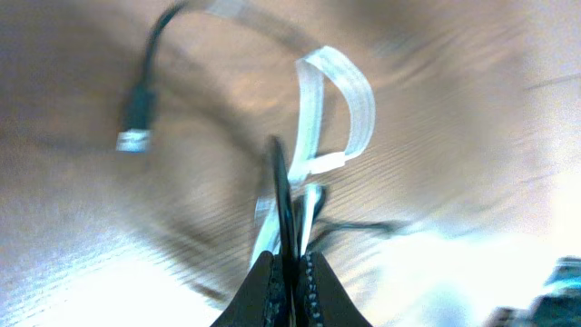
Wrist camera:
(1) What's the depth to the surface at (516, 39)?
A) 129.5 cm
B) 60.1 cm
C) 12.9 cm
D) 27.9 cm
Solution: B) 60.1 cm
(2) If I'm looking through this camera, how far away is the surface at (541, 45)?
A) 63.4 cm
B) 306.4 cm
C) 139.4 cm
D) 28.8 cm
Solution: A) 63.4 cm
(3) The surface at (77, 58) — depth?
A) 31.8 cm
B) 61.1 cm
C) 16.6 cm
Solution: C) 16.6 cm
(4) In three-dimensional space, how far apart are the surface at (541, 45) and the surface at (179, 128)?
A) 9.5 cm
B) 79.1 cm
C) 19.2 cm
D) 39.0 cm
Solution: B) 79.1 cm
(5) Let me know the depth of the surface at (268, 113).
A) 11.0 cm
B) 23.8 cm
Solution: B) 23.8 cm
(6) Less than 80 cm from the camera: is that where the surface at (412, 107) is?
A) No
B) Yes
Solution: B) Yes
